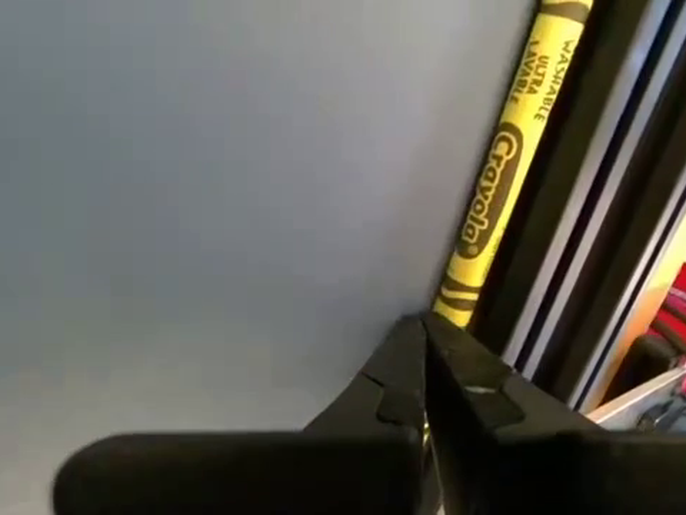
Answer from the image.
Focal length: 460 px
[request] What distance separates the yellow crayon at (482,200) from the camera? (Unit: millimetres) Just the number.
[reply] 98
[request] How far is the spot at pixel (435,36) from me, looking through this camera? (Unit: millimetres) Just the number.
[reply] 77
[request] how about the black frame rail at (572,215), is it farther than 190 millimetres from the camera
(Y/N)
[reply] N
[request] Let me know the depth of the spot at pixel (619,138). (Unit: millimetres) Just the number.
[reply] 106
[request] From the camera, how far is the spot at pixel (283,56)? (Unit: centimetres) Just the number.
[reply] 6.6
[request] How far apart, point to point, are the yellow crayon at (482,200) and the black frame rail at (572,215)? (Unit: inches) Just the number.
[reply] 1.0
